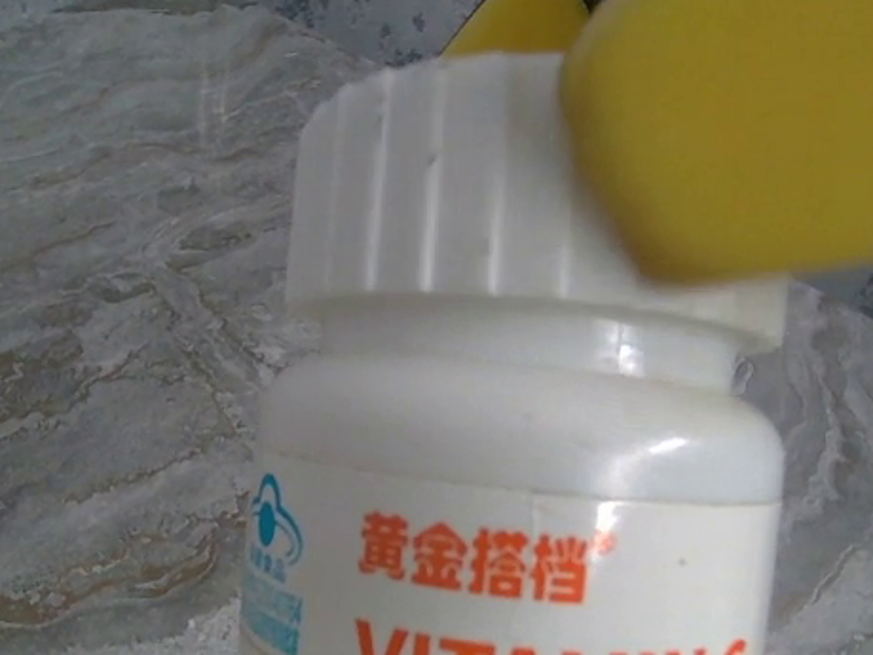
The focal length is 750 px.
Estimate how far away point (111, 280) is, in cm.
36.9
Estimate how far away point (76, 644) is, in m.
0.260
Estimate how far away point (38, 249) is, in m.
0.369
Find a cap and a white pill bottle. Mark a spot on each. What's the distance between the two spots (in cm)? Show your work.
Cap: at (439, 188), depth ≈ 4.8 cm
White pill bottle: at (515, 504), depth ≈ 4.6 cm
Offset in the image plane ≈ 2.1 cm
Depth offset = 4.8 - 4.6 = 0.2 cm
Straight-line distance = √(offset in the image plane² + depth offset²) = √(2.1² + 0.2²) = 2.1 cm
